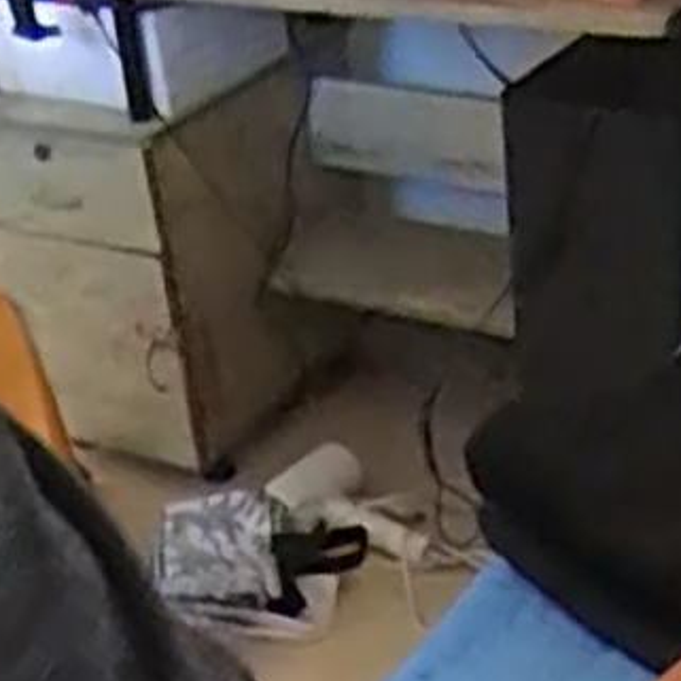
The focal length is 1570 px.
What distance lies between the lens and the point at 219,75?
5.788 ft

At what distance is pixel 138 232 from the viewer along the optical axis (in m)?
1.79

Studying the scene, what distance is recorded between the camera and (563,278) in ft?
5.03

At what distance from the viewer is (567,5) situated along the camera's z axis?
133.9 centimetres

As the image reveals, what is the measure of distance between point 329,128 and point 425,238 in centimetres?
28.0

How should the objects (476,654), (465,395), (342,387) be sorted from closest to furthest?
(476,654), (465,395), (342,387)

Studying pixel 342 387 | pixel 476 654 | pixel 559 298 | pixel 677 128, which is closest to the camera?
pixel 476 654

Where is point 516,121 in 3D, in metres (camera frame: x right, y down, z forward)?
(0.175, -0.216, 1.566)

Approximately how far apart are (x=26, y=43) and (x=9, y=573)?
1.48 metres

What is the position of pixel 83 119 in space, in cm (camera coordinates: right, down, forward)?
(-27.7, -23.9, 175.1)

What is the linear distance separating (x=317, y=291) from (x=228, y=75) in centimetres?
28.1

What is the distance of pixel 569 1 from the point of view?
1349 mm

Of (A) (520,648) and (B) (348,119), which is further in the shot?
(B) (348,119)

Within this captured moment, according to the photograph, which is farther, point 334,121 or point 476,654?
point 334,121

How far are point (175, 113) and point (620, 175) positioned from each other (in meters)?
0.54

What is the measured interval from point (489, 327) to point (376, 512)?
29.8 centimetres

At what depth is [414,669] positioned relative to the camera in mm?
896

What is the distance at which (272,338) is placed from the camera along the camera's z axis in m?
2.01

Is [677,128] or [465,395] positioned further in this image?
[465,395]

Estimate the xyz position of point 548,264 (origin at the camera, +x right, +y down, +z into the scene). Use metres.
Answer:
(0.205, -0.075, 1.546)

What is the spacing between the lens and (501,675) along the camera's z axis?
87.8 centimetres

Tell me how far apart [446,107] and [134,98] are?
1.250 feet

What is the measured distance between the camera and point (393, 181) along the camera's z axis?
184.1 centimetres
